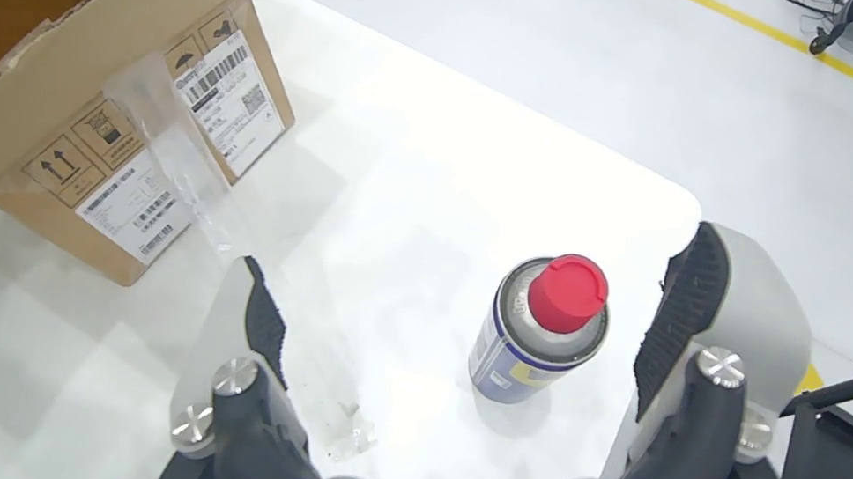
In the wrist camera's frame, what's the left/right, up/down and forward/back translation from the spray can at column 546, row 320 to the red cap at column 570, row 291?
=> Right 1.0 centimeters; up 1.6 centimeters; back 1.1 centimeters.
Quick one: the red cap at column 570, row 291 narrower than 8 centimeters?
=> Yes.
